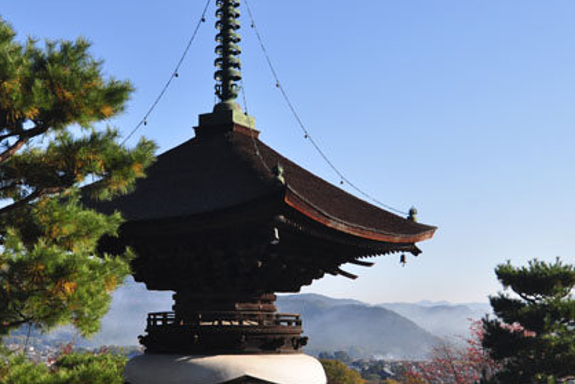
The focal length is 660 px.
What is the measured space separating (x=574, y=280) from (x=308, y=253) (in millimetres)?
13669

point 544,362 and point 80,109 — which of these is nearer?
point 80,109

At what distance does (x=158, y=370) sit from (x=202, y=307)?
100 centimetres

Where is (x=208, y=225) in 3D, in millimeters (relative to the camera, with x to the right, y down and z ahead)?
(-920, 385, 7674)

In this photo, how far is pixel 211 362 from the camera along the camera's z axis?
27.8 ft

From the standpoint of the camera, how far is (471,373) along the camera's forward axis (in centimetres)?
4160

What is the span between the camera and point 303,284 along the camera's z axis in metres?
9.86

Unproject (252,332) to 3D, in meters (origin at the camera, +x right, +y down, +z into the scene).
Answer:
(-0.47, 1.86, 8.77)

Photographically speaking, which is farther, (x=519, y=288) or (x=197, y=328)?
(x=519, y=288)

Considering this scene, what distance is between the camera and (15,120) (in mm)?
5949

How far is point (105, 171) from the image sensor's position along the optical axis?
628 cm

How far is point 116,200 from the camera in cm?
887

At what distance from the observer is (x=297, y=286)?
9650mm

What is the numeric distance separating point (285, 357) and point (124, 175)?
3958 mm

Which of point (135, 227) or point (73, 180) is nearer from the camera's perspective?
point (73, 180)

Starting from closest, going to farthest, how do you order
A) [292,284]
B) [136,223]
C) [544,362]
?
[136,223]
[292,284]
[544,362]

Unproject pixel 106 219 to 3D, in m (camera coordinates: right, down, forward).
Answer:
(-1.72, 0.26, 6.27)

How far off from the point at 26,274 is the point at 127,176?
1322mm

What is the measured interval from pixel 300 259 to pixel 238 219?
5.98 feet

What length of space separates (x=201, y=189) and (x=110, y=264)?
266cm

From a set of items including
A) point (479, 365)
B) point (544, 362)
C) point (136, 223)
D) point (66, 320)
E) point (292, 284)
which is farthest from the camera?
point (479, 365)

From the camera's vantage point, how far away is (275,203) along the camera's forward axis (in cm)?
719

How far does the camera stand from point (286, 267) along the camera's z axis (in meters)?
8.96
